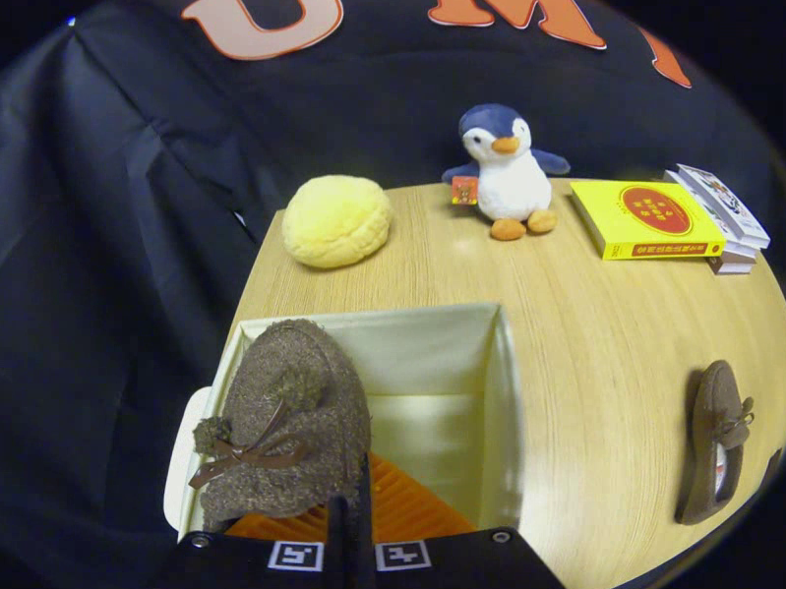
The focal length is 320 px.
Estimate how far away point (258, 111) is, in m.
0.52
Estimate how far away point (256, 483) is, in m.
0.10
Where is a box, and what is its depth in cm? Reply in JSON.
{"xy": [432, 353], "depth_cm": 23.6}
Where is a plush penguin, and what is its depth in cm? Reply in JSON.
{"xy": [511, 166], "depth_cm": 35.1}
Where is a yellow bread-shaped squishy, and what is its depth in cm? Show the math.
Position in the image: (335, 222)
Edge pixels: (282, 221), (390, 221)
Size in pixels = 390 - 282 = 108 px
Physical size ≈ 14.8 cm
Depth = focal length · physical size / size in pixels = 320 · 14.8 / 108 = 43.9 cm
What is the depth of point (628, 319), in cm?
30.0
